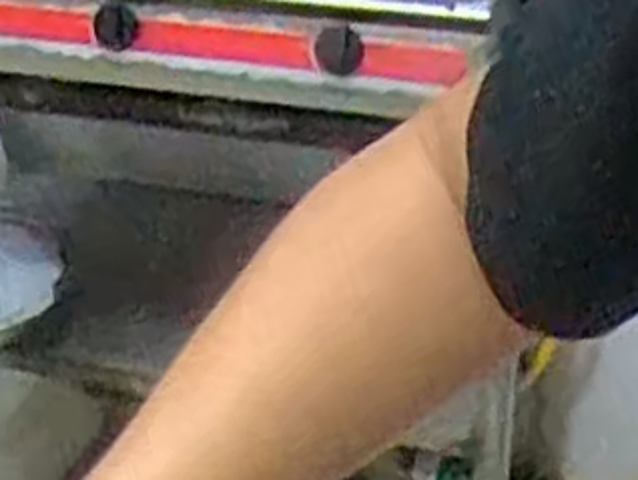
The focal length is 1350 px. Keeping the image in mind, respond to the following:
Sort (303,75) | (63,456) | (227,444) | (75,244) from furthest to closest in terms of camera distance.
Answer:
(63,456), (75,244), (303,75), (227,444)

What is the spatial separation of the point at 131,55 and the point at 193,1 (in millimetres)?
80

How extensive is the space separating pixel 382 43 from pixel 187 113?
0.205 metres

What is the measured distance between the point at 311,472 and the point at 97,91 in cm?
81.8

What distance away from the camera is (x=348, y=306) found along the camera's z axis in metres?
0.477

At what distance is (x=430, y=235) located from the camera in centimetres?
48.4

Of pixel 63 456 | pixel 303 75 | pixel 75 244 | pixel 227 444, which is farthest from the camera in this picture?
pixel 63 456

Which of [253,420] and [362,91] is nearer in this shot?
[253,420]

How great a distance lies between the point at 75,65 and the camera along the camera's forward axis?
123.7 centimetres

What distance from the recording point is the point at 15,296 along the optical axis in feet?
4.872

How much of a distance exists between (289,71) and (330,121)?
2.75 inches

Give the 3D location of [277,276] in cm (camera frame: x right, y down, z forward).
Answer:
(-1.5, 1.3, 47.8)

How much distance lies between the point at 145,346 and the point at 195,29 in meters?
0.490

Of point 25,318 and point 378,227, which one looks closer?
point 378,227

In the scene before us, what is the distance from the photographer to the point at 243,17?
3.921 feet

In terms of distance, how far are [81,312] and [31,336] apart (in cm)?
6.5

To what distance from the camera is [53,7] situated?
121.1 cm

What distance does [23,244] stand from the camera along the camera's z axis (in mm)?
1479

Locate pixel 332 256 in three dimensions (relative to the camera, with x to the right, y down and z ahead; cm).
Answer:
(0.5, 0.6, 48.0)

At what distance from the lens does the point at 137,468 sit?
1.467ft

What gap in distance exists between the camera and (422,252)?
485 mm

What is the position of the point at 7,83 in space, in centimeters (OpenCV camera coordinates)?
(-31.3, -15.7, 133.1)
